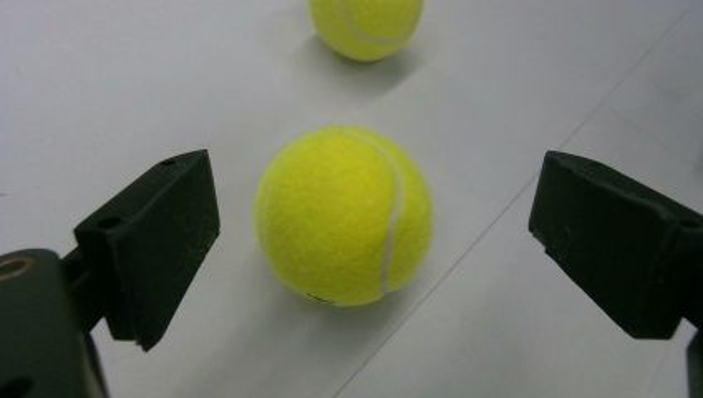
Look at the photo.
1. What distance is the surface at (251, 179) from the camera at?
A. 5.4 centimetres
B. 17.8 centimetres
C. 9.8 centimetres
B
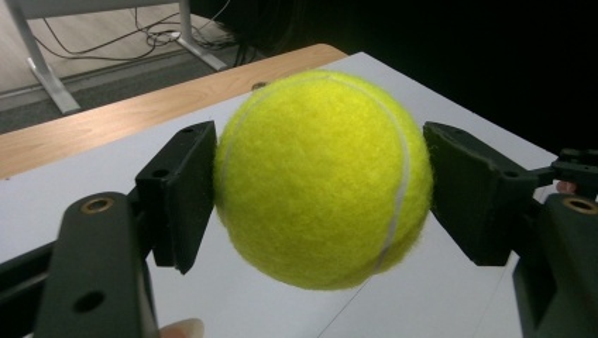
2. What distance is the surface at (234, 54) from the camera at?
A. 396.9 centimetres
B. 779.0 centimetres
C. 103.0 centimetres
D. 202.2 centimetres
D
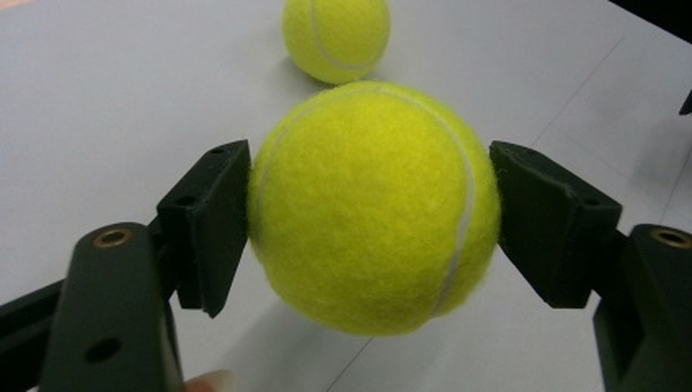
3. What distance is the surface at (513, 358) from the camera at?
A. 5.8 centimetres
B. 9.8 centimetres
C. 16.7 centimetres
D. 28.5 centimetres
C
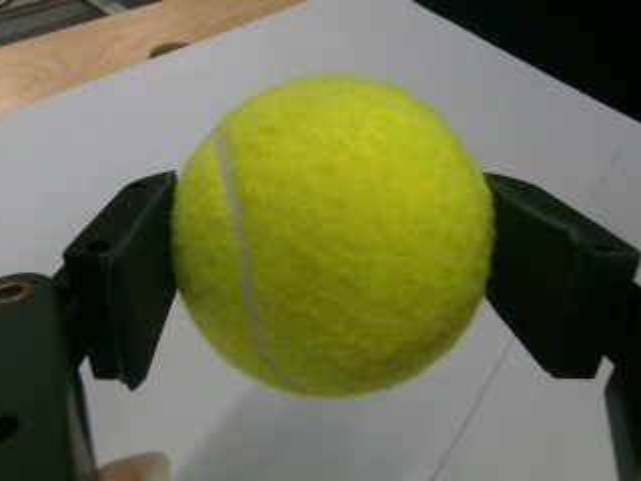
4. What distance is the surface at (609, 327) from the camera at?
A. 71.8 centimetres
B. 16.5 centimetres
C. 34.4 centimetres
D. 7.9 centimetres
D
